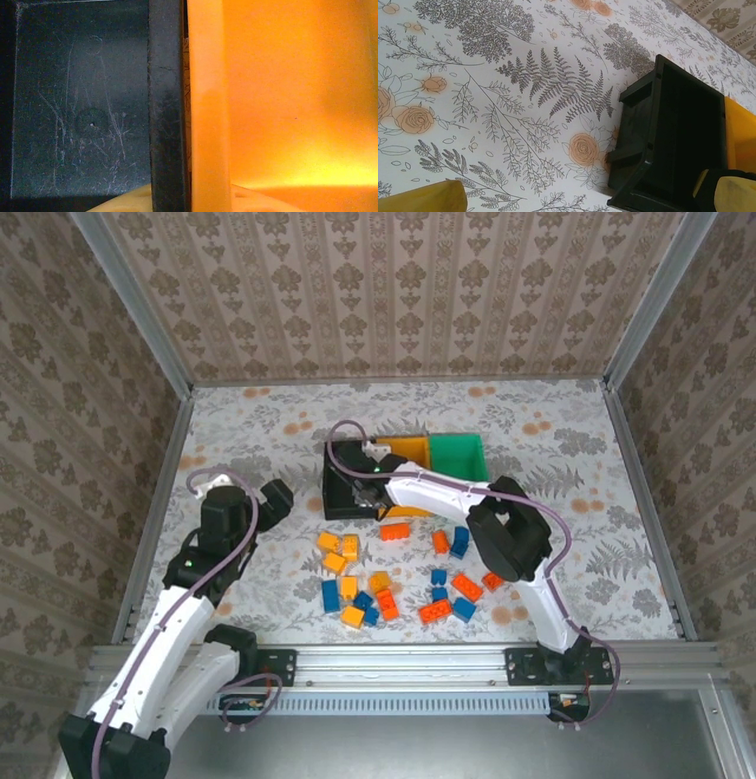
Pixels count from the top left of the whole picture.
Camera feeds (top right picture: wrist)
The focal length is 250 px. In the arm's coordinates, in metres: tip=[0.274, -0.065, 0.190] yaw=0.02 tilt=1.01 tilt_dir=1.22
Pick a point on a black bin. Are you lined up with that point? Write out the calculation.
Black bin: at (667, 137)
Where the gripper would land if it went straight down: (496, 209)
Offset right in the picture ~ 0.228 m
Offset up in the picture ~ 0.100 m
Picture right, in the arm's axes = (cos(yaw), sin(yaw)) = (cos(0.02), sin(0.02)) = (1.000, 0.020)
Picture up, in the arm's axes = (-sin(yaw), cos(yaw)) = (-0.020, 1.000)
Move = offset right * picture right + offset up * picture up = 0.228 * (1.000, 0.020) + 0.100 * (-0.020, 1.000) = (0.226, 0.105) m
New position = tip + move = (0.274, -0.065) + (0.226, 0.105) = (0.500, 0.040) m
Distance to move = sqrt(0.226**2 + 0.105**2) = 0.249 m
Lined up (within 0.02 m)? 0.249 >= 0.02, so no
